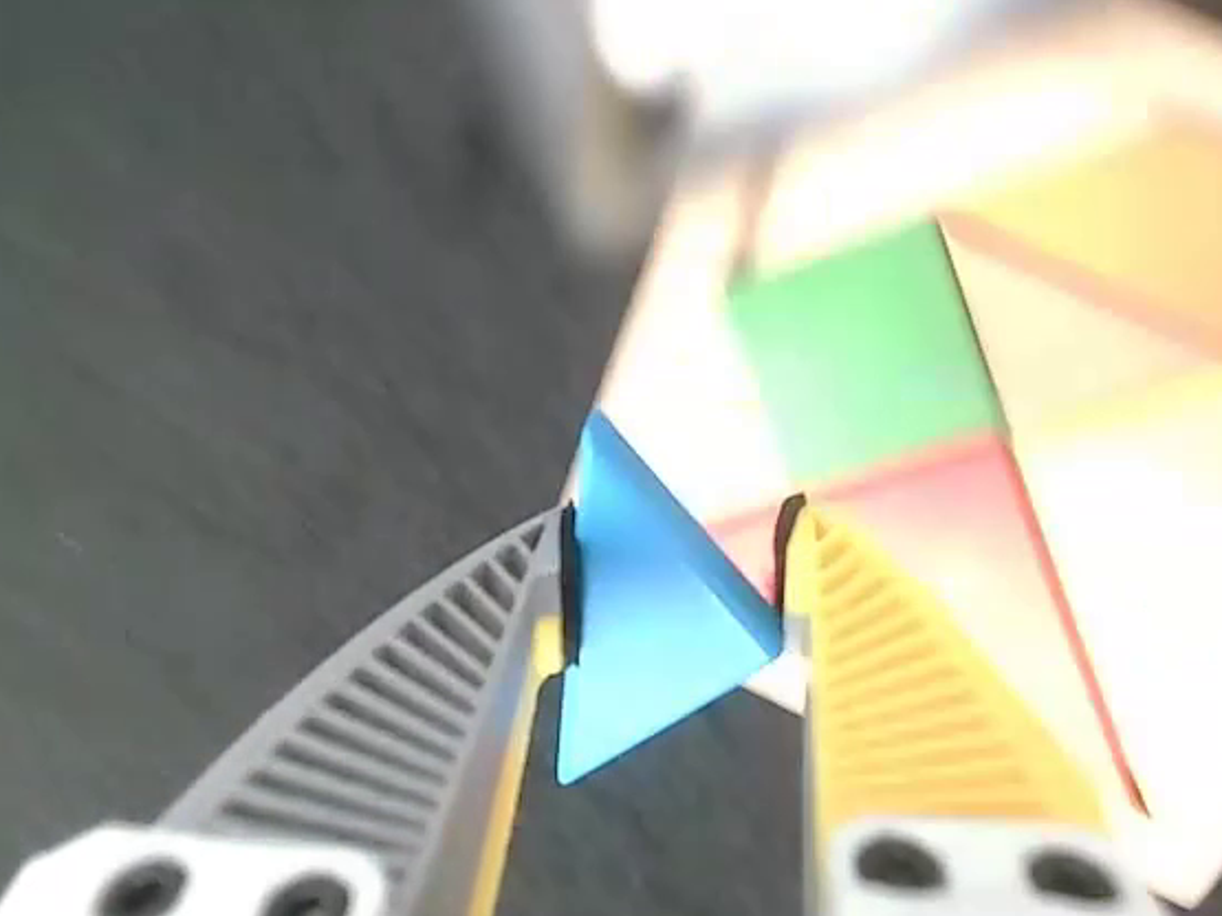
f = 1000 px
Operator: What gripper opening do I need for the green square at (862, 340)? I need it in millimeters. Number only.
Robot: 34
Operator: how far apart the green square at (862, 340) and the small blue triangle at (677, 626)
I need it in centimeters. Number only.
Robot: 6.2
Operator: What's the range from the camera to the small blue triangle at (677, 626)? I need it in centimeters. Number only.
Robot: 12.2
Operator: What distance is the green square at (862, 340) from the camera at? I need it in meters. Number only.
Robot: 0.160
